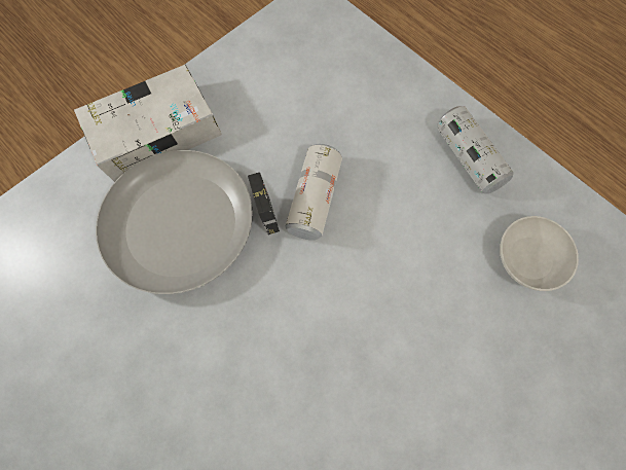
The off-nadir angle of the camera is 19 deg.
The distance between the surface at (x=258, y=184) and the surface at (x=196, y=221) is 13.3 centimetres.
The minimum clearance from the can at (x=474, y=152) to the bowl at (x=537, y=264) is 5.9 centimetres.
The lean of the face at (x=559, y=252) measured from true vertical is 47 deg.
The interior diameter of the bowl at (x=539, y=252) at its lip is 10.3 centimetres.
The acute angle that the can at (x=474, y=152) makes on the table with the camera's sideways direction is 63 deg.
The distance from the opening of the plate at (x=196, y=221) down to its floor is 2.6 centimetres.
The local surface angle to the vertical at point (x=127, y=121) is 90 deg.
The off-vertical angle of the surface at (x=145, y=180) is 62 deg.
